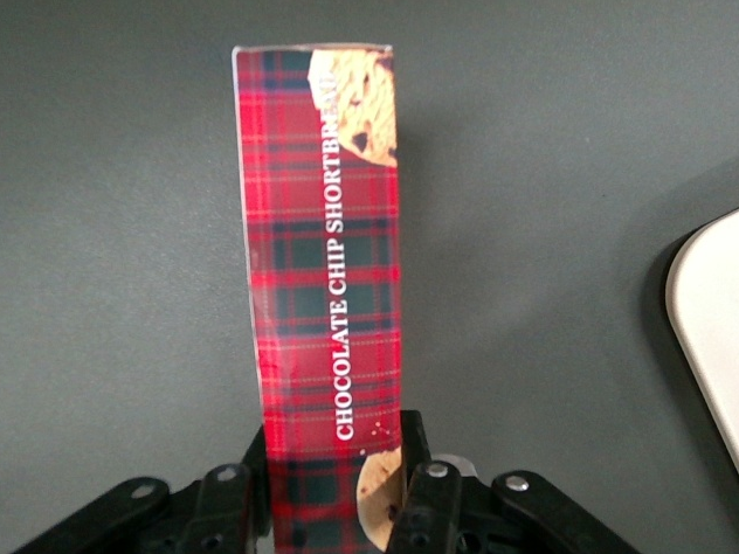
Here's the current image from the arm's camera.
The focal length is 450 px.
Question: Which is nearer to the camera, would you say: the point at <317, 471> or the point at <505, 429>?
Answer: the point at <317, 471>

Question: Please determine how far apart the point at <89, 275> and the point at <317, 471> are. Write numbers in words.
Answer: fifteen centimetres

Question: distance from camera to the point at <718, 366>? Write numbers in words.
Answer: twenty centimetres

